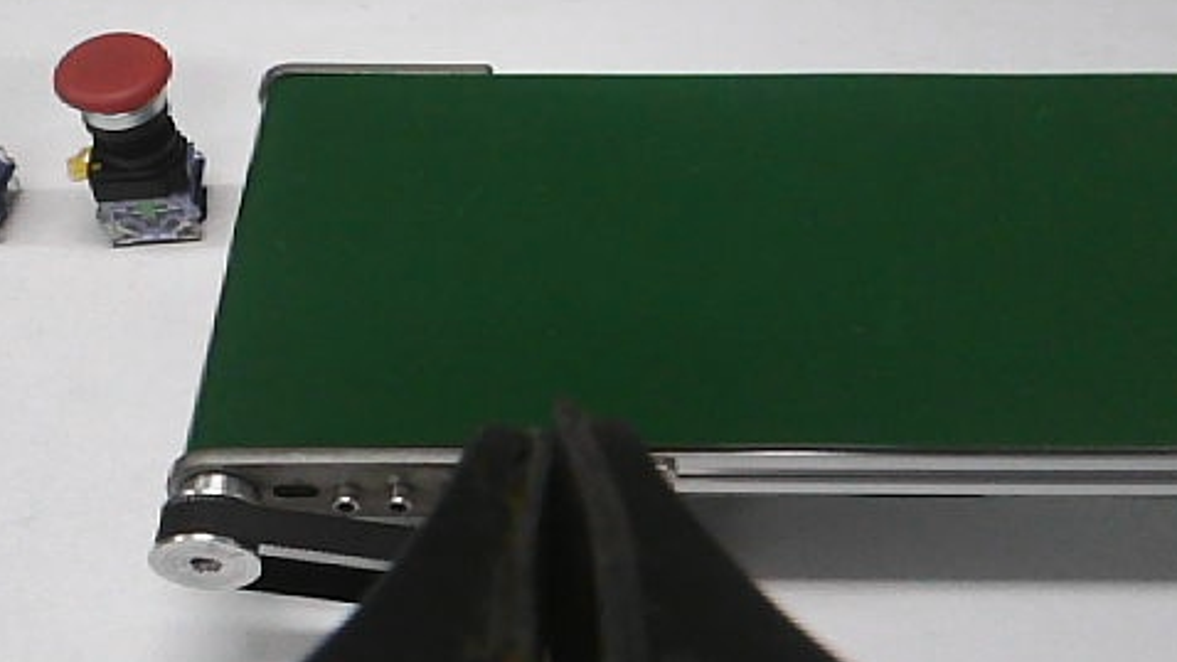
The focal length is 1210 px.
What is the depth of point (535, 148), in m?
0.396
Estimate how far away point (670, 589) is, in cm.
8.0
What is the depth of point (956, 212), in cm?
37.8
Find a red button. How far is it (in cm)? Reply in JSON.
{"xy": [112, 72], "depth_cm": 41.0}
